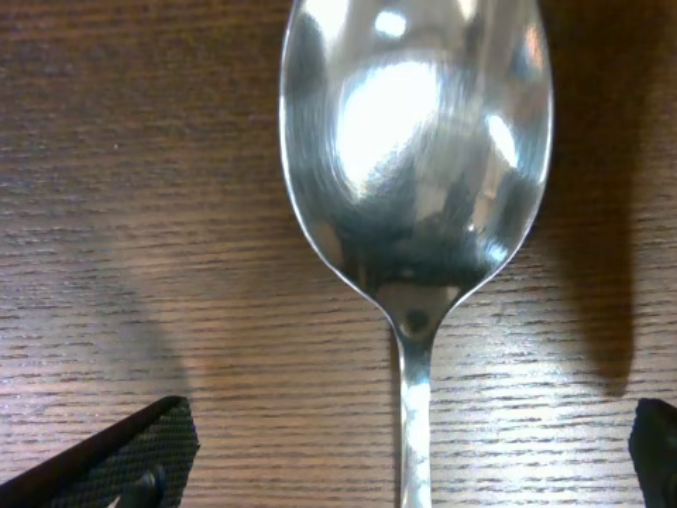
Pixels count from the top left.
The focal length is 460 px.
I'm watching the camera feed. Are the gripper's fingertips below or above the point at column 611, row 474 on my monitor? above
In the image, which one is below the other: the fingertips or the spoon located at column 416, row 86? the fingertips
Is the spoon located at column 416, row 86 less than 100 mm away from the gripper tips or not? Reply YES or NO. YES
